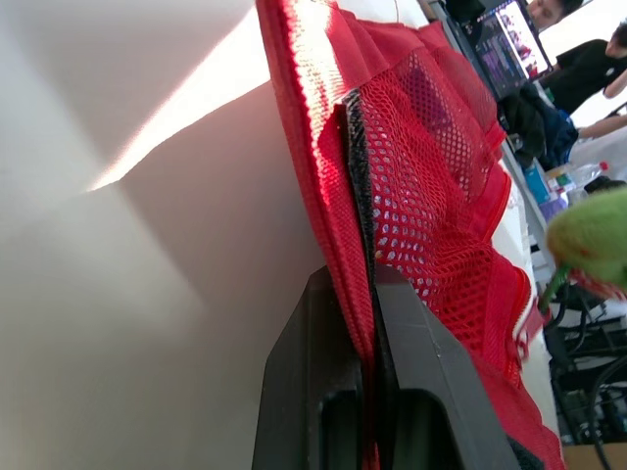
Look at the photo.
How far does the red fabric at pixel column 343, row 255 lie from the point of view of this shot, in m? 0.062
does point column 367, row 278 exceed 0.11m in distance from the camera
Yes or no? no
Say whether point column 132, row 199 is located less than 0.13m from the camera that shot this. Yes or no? yes
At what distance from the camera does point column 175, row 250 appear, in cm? 8.2
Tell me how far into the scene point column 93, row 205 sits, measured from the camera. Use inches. 2.9
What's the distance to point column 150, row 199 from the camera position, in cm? 8.2
